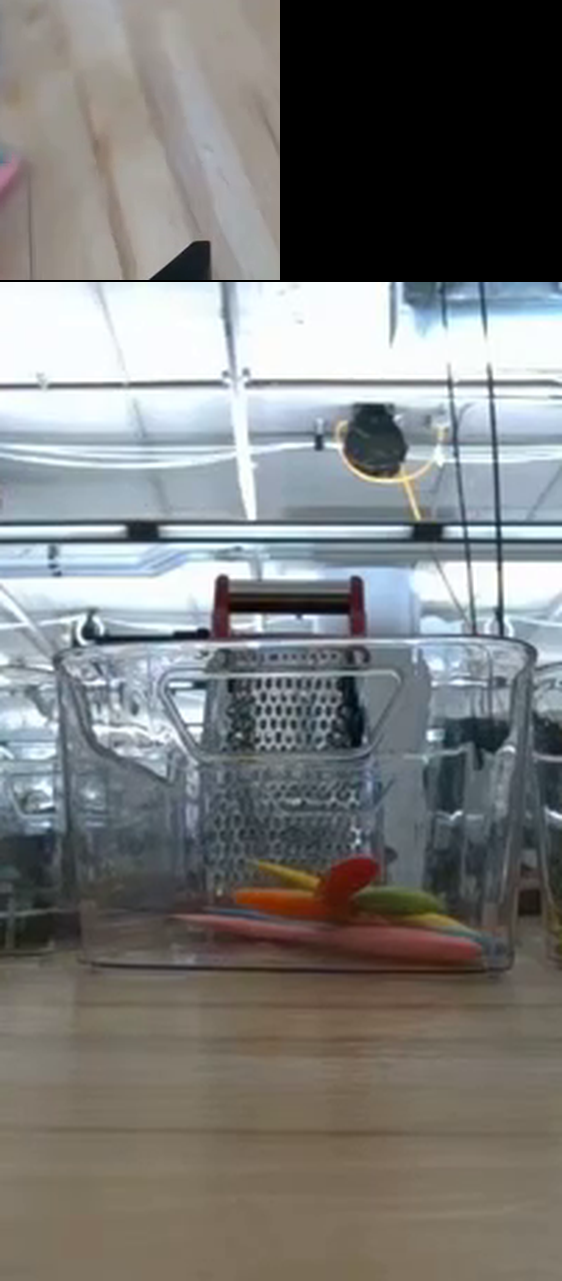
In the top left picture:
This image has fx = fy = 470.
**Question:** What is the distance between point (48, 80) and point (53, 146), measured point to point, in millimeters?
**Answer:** around 63 millimeters

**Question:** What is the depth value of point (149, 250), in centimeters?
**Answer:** around 29.1 centimeters

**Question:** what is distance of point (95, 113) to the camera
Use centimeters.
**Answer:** around 36.2 centimeters

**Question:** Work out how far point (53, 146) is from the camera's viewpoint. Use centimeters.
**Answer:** around 36.1 centimeters

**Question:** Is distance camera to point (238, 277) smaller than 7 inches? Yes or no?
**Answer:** no

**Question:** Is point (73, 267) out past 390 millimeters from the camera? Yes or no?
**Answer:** no

